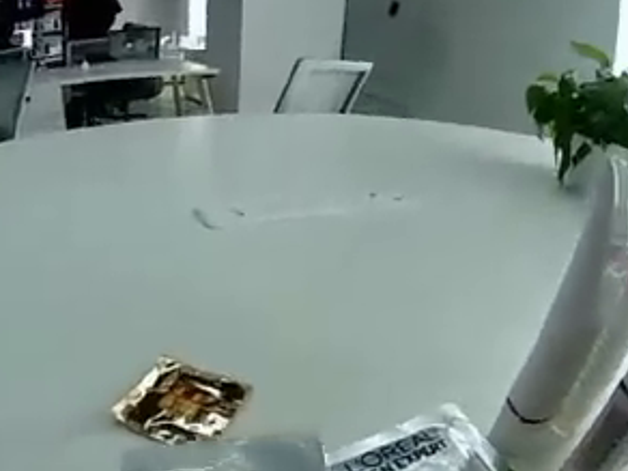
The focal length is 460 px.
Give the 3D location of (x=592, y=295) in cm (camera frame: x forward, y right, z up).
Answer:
(19.4, 14.0, -2.2)

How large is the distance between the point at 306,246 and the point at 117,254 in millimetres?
187

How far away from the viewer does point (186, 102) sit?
127.65 inches

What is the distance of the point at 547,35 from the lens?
2252 millimetres

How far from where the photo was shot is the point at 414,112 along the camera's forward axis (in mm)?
3237

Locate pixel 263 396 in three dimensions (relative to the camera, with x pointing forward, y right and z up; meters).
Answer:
(0.267, -0.030, -0.099)

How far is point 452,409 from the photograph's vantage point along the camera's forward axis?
0.275 m

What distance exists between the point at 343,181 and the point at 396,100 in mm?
2911

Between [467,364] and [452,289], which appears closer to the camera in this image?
[467,364]

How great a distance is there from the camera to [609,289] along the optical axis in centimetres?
19.4

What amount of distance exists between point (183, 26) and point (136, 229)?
6.318m

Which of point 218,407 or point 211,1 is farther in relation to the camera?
point 211,1

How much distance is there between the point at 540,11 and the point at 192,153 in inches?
99.29

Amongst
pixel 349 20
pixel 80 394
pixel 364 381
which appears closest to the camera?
pixel 80 394

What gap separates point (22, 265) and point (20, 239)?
0.211 feet

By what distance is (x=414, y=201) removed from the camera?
627 millimetres

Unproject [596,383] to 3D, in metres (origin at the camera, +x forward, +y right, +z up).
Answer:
(0.237, 0.184, -0.081)

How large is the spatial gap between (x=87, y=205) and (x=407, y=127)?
867 mm

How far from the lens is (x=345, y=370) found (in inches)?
11.76

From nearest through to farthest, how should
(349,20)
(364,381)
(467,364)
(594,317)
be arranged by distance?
(594,317) → (364,381) → (467,364) → (349,20)

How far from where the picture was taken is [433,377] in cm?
30.4

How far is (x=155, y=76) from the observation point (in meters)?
2.254

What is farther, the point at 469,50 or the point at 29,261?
the point at 469,50
